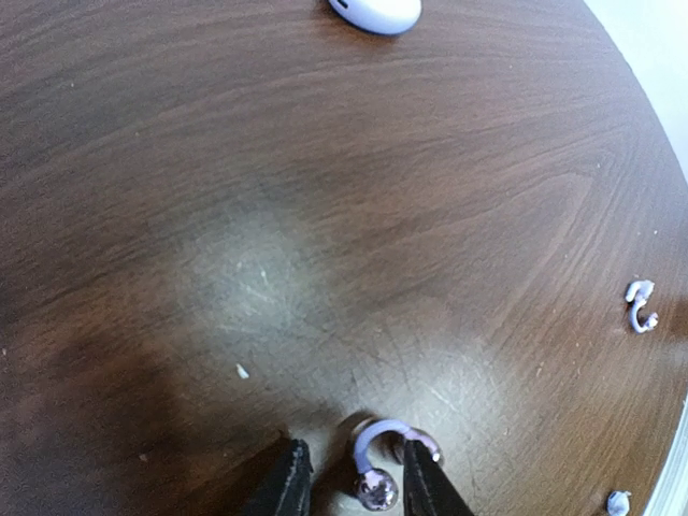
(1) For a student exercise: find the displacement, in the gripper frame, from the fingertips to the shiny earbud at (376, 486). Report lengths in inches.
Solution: right 0.2, down 0.5, back 0.1
